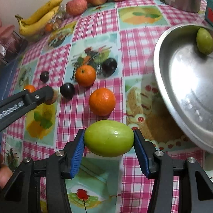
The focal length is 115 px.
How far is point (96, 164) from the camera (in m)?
0.156
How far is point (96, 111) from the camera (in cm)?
15.7
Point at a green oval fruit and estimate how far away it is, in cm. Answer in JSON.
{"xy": [109, 137], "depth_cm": 9.9}
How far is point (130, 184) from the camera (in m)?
0.130
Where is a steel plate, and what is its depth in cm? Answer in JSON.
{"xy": [164, 78], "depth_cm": 14.7}
